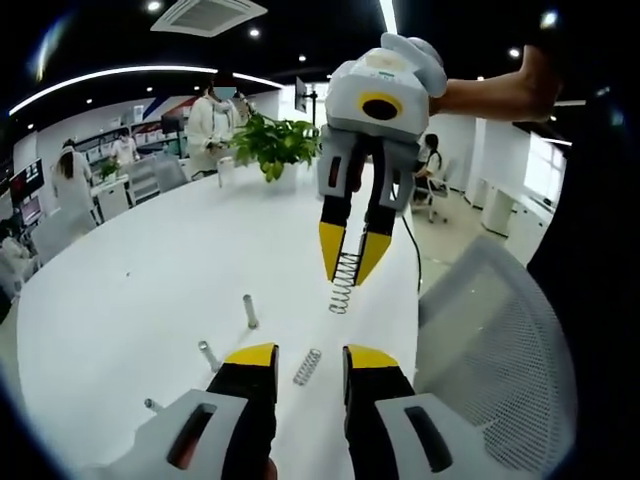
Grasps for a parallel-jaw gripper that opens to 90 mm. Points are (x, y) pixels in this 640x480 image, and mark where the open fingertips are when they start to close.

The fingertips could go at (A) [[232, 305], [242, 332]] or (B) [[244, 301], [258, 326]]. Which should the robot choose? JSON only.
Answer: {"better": "B", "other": "slips"}

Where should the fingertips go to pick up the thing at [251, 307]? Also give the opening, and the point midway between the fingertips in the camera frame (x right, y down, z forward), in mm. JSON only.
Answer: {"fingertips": [[235, 320], [266, 308]], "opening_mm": 47, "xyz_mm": [-86, 88, 269]}

